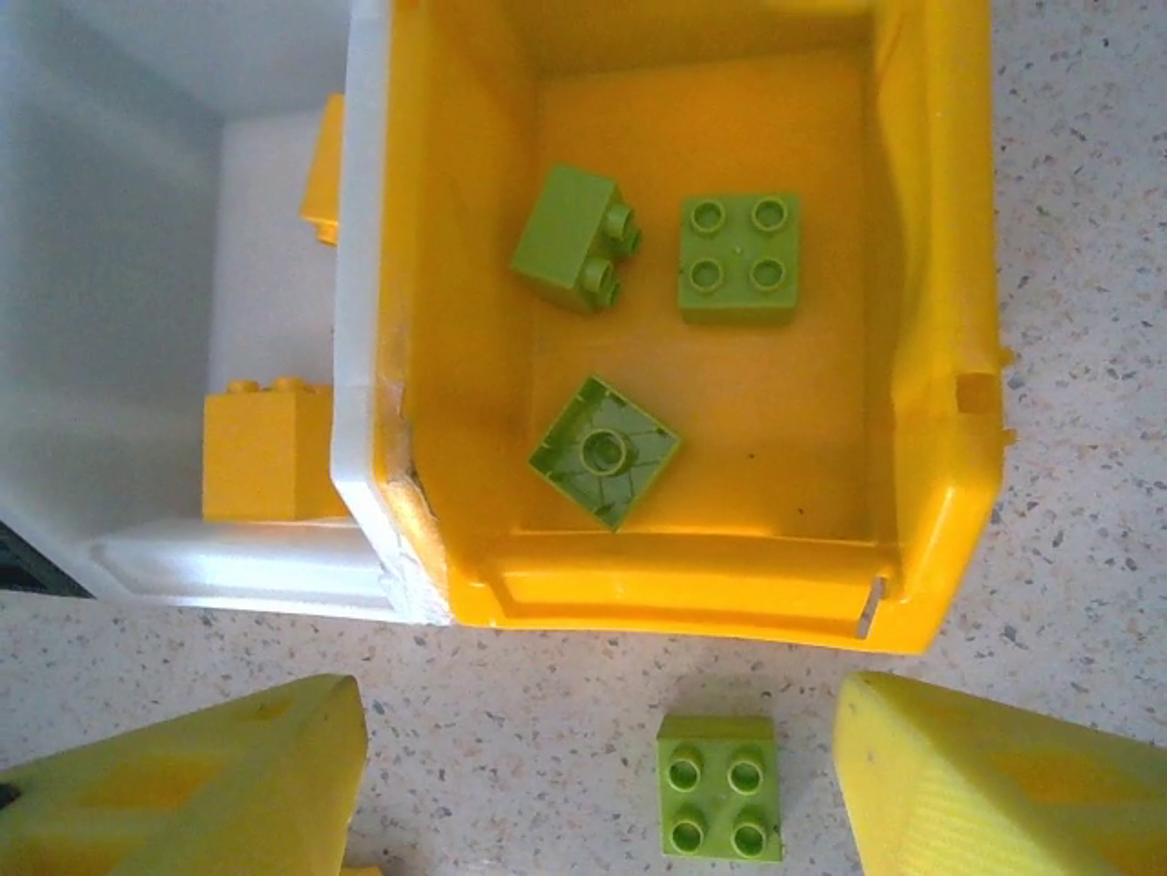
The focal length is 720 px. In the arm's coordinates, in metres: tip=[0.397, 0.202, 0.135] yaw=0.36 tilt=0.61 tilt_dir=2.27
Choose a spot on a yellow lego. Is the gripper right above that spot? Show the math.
Yellow lego: pixel (265, 437)
Spot straight below the gripper: (674, 621)
Error right in the image ≈ -0.118 m
Error up in the image ≈ 0.050 m
Image right, in the arm's axes = (cos(yaw), sin(yaw)) = (cos(0.36), sin(0.36)) = (0.936, 0.352)
Image up, in the arm's axes = (-sin(yaw), cos(yaw)) = (-0.352, 0.936)
Move = error right · image right + error up · image up = -0.118 · (0.936, 0.352) + 0.050 · (-0.352, 0.936) = (-0.128, 0.005) m
Target = tip + move = (0.397, 0.202) + (-0.128, 0.005) = (0.269, 0.207) m
Distance to move = √((-0.128)² + 0.005²) = 0.128 m
Lined up (within 0.02 m)? 0.128 ≥ 0.02, so no
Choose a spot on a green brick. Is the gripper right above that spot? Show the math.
Green brick: pixel (715, 761)
Spot straight below the gripper: (674, 621)
Error right in the image ≈ 0.008 m
Error up in the image ≈ -0.039 m
Image right, in the arm's axes = (cos(yaw), sin(yaw)) = (cos(0.36), sin(0.36)) = (0.936, 0.352)
Image up, in the arm's axes = (-sin(yaw), cos(yaw)) = (-0.352, 0.936)
Move = error right · image right + error up · image up = 0.008 · (0.936, 0.352) + (-0.039) · (-0.352, 0.936) = (0.021, -0.034) m
Target = tip + move = (0.397, 0.202) + (0.021, -0.034) = (0.418, 0.168) m
Distance to move = √(0.021² + (-0.034)²) = 0.040 m
Lined up (within 0.02 m)? 0.040 ≥ 0.02, so no
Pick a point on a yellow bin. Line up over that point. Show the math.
Yellow bin: pixel (815, 511)
Spot straight below the gripper: (674, 621)
Error right in the image ≈ 0.037 m
Error up in the image ≈ 0.027 m
Image right, in the arm's axes = (cos(yaw), sin(yaw)) = (cos(0.36), sin(0.36)) = (0.936, 0.352)
Image up, in the arm's axes = (-sin(yaw), cos(yaw)) = (-0.352, 0.936)
Move = error right · image right + error up · image up = 0.037 · (0.936, 0.352) + 0.027 · (-0.352, 0.936) = (0.025, 0.038) m
Target = tip + move = (0.397, 0.202) + (0.025, 0.038) = (0.422, 0.240) m
Distance to move = √(0.025² + 0.038²) = 0.045 m
Lined up before moving (within 0.02 m)? 0.045 ≥ 0.02, so no
